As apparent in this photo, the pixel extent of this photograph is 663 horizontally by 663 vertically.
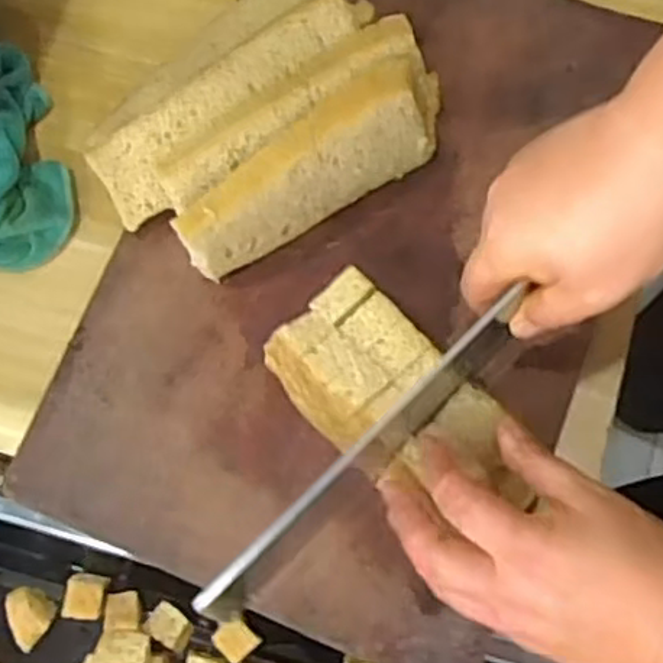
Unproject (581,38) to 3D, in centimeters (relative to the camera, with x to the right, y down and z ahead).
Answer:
(16.8, -19.8, 59.2)

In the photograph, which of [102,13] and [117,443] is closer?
[117,443]

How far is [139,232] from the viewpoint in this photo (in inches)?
21.78

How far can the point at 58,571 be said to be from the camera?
0.619m

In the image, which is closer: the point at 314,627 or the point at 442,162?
the point at 314,627

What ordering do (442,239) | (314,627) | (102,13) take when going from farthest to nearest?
(102,13) > (442,239) > (314,627)

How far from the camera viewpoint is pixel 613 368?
0.580 metres

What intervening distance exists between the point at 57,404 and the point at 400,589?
0.765ft

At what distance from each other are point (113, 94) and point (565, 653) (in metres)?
0.459

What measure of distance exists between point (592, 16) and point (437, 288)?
221 millimetres

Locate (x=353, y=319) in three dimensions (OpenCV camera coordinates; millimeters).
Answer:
(12, -8, 506)

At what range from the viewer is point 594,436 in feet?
1.911

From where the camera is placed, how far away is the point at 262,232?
1.740 ft

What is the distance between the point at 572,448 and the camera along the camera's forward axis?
58.4 cm

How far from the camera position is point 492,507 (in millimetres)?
439

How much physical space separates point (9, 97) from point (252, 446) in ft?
0.960

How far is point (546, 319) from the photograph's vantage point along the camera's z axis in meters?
0.449

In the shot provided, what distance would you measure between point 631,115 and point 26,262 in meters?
0.395

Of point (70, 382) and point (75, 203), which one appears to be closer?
point (70, 382)

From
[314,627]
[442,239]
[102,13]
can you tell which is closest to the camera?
[314,627]

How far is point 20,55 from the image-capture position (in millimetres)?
594

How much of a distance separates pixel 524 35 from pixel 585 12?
0.045m

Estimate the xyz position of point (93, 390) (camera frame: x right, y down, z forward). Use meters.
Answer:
(-0.148, 0.036, 0.537)
